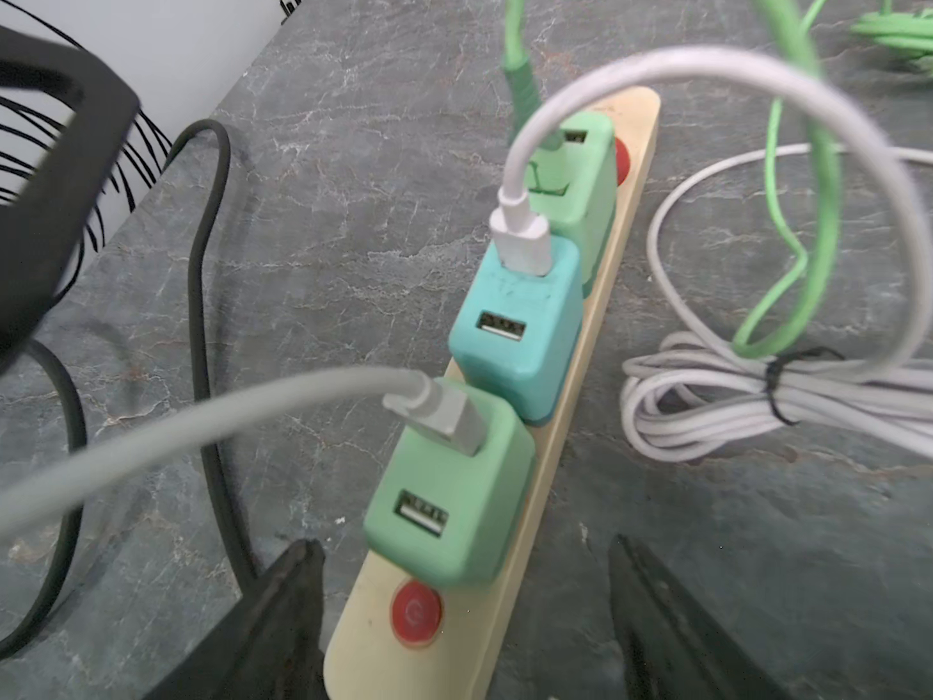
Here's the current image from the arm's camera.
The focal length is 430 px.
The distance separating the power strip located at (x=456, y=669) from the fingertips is 5cm.
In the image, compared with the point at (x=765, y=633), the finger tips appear higher.
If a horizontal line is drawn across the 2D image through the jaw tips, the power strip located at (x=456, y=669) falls below it.
